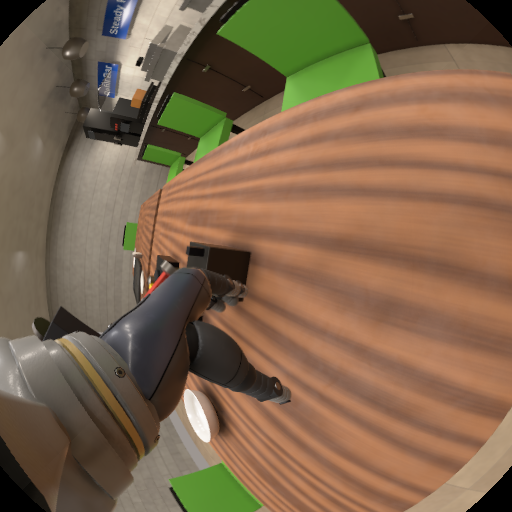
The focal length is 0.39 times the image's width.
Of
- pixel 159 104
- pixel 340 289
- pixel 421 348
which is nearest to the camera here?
pixel 421 348

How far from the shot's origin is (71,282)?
361.5 centimetres

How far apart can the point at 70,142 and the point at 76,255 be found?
3016mm

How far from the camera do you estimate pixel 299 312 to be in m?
0.281

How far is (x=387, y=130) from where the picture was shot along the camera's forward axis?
18.5 centimetres

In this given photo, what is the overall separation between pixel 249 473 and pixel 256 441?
0.582 ft

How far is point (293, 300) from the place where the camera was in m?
0.293

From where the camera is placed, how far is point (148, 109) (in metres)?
1.840

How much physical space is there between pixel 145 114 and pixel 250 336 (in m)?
3.027

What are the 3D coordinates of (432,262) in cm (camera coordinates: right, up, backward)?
(18.2, -0.7, -14.9)

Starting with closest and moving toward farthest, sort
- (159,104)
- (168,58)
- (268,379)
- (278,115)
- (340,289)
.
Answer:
(268,379)
(340,289)
(278,115)
(168,58)
(159,104)

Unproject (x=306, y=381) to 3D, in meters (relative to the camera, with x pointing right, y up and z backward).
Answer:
(0.076, -0.188, -0.252)

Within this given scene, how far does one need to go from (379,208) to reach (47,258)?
20.343 feet

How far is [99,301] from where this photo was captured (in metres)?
4.178

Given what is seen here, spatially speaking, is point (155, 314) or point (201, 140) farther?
point (201, 140)

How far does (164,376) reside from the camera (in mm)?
60

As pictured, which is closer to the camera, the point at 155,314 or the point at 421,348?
the point at 155,314

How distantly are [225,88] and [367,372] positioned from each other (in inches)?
92.44

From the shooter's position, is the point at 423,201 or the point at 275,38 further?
the point at 275,38

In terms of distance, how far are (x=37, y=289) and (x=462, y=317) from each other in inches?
230.82

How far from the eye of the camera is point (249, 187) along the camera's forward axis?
16.07 inches

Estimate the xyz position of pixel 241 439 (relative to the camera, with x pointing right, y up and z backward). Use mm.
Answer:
(-36, -461, -350)

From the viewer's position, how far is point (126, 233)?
9.510 ft
